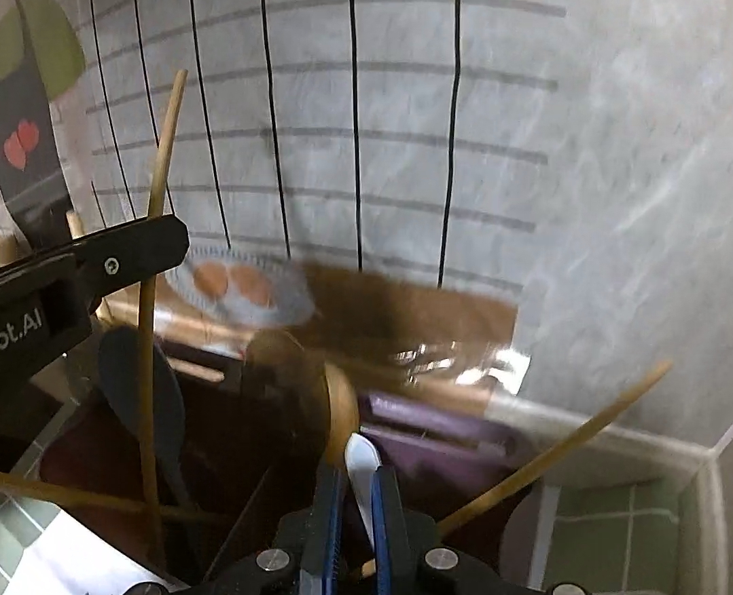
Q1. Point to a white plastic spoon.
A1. (363, 457)

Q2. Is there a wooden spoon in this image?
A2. Yes.

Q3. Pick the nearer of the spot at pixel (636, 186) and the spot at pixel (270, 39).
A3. The spot at pixel (636, 186).

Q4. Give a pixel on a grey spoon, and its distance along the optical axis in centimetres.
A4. (117, 375), 14.1 cm

